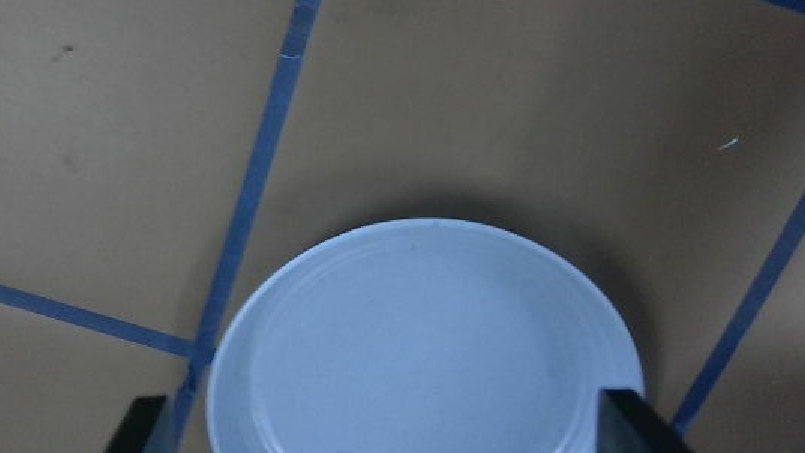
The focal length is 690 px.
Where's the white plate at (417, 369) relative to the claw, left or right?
right
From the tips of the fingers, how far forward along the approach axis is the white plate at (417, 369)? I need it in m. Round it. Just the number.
0.17
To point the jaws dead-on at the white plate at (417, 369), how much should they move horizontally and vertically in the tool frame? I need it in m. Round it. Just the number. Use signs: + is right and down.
(0.03, 0.06)
